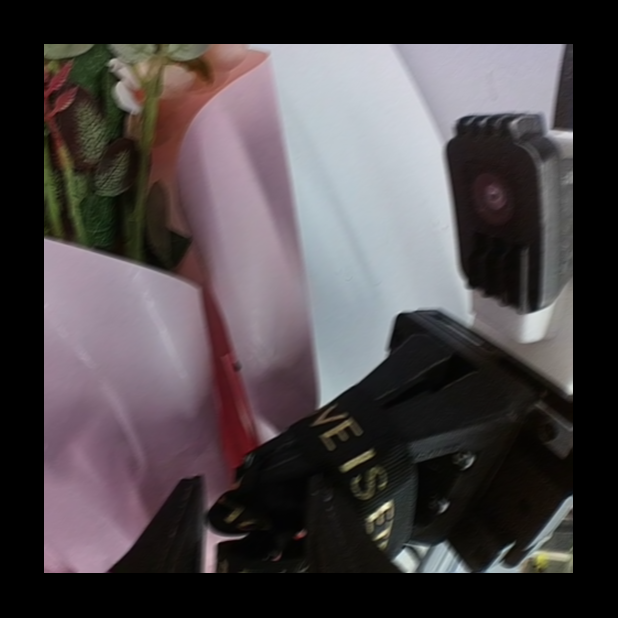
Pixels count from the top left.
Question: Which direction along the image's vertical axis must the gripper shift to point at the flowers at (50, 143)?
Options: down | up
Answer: up

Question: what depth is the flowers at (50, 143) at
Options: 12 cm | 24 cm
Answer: 12 cm

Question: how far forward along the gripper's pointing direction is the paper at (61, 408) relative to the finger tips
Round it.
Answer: 1 cm

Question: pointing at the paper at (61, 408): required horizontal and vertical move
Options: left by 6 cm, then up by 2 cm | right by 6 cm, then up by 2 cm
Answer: left by 6 cm, then up by 2 cm

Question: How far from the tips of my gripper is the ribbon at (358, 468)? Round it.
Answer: 3 cm

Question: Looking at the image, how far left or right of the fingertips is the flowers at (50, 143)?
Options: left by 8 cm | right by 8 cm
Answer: left by 8 cm

